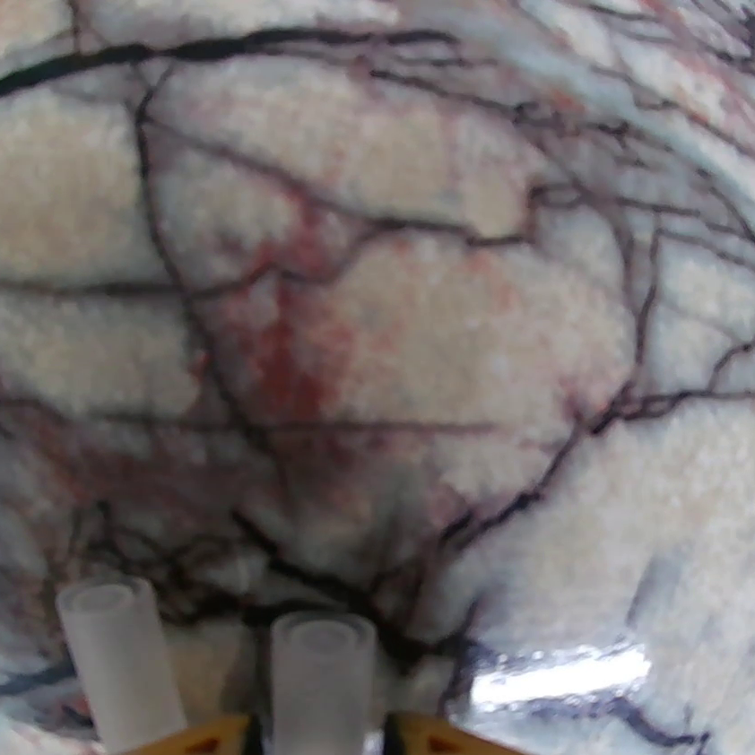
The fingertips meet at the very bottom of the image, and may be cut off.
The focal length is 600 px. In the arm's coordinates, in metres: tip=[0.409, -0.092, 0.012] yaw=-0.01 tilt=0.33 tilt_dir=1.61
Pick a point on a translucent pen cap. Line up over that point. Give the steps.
Translucent pen cap: at (323, 681)
Spot straight below the gripper: (292, 716)
Offset right in the picture ≈ 0.005 m
Offset up in the picture ≈ 0.012 m
Picture right, in the arm's axes = (cos(yaw), sin(yaw)) = (cos(-0.01), sin(-0.01)) = (1.000, -0.010)
Picture up, in the arm's axes = (-sin(yaw), cos(yaw)) = (0.010, 1.000)
Move = offset right × picture right + offset up × picture up = 0.005 × (1.000, -0.010) + 0.012 × (0.010, 1.000) = (0.005, 0.012) m
Target = tip + move = (0.409, -0.092) + (0.005, 0.012) = (0.414, -0.080) m
Length of the move = √(0.005² + 0.012²) = 0.013 m
Lined up before moving (within 0.02 m)? 0.013 < 0.02, so yes
